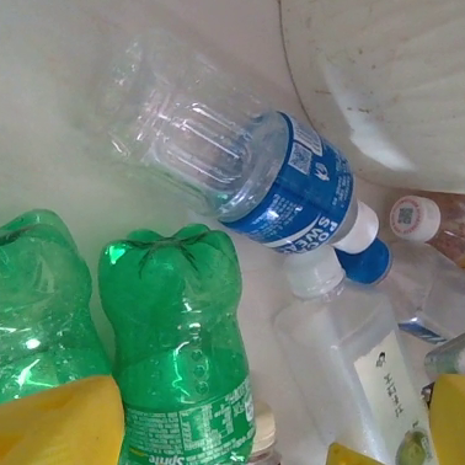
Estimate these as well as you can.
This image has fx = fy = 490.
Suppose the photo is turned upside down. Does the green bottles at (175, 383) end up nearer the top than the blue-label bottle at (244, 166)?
yes
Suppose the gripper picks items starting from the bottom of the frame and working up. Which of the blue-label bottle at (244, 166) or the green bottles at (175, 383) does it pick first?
the green bottles
